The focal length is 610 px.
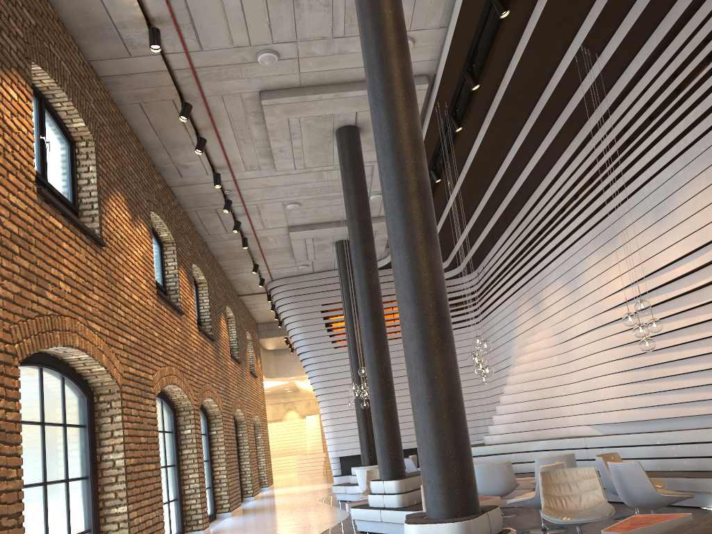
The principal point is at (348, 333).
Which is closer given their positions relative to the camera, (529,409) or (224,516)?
(529,409)

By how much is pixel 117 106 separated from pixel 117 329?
10.7ft

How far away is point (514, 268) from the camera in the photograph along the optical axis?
1279 centimetres

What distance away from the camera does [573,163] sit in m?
9.64

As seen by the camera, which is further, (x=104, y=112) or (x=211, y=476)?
(x=211, y=476)

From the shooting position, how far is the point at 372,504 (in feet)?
28.1

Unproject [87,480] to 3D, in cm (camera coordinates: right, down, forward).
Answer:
(-290, 163, 680)

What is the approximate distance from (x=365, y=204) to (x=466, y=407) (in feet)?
28.6

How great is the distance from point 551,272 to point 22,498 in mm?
8922

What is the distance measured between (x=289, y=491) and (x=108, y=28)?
14.9 m

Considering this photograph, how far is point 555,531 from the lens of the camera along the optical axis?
6.98m

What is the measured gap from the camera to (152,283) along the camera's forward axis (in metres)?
9.09

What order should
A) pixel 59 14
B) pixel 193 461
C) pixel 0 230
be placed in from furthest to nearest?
pixel 193 461 → pixel 59 14 → pixel 0 230

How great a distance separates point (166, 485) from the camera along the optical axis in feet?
32.6

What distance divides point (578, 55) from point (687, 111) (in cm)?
161

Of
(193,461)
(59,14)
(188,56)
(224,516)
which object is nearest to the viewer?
(59,14)

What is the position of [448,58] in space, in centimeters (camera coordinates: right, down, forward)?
(128, -353, 788)

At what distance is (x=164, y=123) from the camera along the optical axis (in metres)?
8.91

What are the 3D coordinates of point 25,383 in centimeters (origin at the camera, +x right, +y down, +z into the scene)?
(-300, 46, 568)

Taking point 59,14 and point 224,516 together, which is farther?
point 224,516

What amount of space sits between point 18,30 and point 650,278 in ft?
24.3

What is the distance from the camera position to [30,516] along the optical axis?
18.0ft

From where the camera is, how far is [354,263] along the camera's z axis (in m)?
9.06
